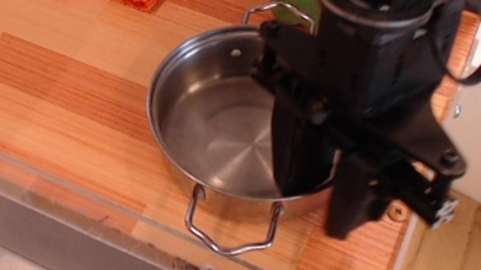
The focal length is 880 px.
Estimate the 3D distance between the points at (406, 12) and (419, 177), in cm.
6.6
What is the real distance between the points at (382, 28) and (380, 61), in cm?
1.9
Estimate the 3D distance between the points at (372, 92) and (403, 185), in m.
0.04
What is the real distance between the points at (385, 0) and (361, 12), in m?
0.009
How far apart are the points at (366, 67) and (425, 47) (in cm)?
2.8
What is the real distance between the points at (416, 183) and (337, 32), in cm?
6.2
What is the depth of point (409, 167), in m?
0.33
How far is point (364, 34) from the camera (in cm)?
30.7
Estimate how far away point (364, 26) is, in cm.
29.9
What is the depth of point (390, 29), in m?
0.30
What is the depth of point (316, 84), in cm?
33.8
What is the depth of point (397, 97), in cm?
33.2
